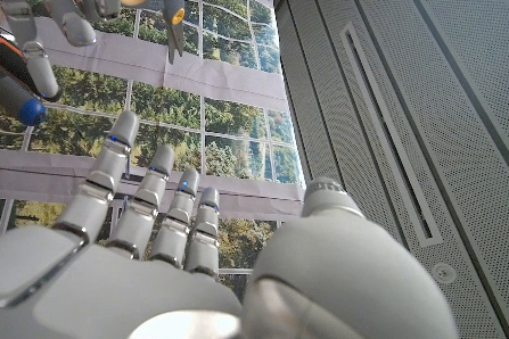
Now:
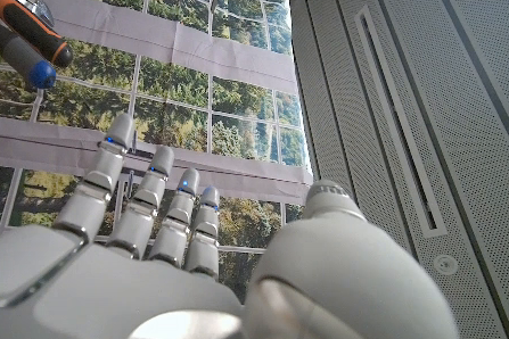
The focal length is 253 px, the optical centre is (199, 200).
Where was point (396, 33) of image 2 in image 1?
[381, 48]
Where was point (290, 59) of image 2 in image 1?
[280, 78]
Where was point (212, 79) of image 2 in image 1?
[204, 100]
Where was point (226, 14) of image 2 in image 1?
[215, 36]
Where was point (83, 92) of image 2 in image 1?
[75, 119]
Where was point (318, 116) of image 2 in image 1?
[309, 128]
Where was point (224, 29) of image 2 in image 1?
[215, 50]
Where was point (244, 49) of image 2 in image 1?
[234, 70]
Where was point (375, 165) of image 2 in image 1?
[368, 175]
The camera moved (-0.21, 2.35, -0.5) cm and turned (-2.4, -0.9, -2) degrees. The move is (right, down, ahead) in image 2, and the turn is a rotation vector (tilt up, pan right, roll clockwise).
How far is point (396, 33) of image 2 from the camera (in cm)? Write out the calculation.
Same point in image 1: (381, 48)
Lens distortion: small, but non-square pixels can throw off triangulation
Depth by eye ≈ 124.7 cm
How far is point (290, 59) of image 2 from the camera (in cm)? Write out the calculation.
Same point in image 1: (280, 78)
Lens distortion: small, but non-square pixels can throw off triangulation
Depth by eye ≈ 82.5 cm
